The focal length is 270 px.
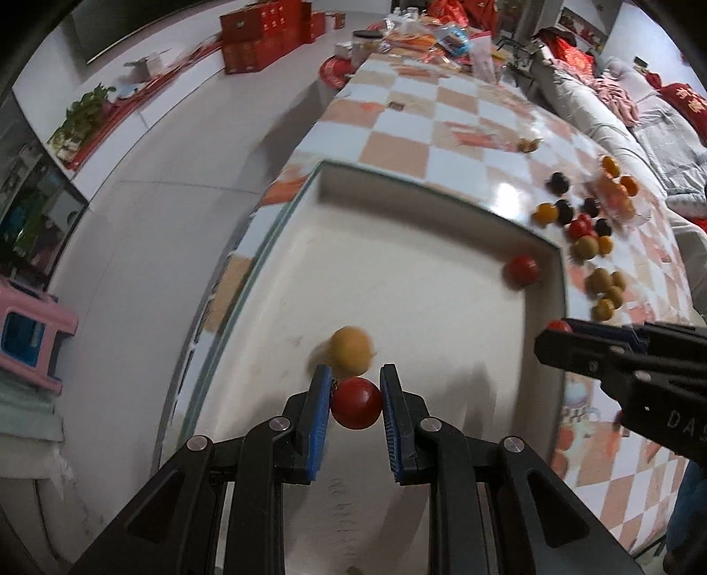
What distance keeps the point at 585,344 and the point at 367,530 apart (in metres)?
0.16

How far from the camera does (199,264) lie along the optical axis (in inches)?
32.45

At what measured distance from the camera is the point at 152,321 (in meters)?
0.75

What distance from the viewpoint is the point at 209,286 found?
803mm

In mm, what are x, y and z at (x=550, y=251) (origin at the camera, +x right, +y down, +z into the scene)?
(162, -43, 184)

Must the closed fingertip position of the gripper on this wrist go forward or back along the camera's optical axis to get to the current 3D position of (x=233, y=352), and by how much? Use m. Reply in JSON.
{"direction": "forward", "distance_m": 0.019}

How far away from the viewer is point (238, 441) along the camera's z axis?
2.91 inches

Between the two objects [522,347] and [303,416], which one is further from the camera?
[522,347]

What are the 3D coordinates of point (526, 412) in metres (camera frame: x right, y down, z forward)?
(0.125, 0.081, 0.160)

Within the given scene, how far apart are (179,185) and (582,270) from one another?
4.393ft

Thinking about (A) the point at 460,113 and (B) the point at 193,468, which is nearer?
(B) the point at 193,468

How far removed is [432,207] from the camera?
7.85 inches

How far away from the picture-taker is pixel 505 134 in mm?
289

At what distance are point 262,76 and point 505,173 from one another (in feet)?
6.31

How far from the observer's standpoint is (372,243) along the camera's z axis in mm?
203

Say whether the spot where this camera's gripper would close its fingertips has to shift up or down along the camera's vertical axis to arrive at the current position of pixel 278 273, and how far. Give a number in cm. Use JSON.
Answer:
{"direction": "up", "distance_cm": 5.5}

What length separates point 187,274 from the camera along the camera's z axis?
31.89 inches

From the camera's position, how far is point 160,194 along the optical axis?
92.2cm

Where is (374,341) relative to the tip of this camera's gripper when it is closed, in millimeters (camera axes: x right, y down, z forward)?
(12, -10, 44)

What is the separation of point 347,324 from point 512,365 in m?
0.12

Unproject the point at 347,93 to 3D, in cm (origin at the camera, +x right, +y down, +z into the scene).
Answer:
(-1.2, -28.2, 29.2)

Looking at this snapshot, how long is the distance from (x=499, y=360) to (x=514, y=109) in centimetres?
43.1

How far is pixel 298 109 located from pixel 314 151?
1.25 m

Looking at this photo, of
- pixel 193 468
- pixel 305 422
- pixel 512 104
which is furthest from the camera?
pixel 512 104

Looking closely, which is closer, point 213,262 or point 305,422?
point 305,422

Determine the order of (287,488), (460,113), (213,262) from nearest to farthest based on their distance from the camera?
(287,488) < (460,113) < (213,262)

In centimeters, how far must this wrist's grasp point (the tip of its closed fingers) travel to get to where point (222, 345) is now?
7.6
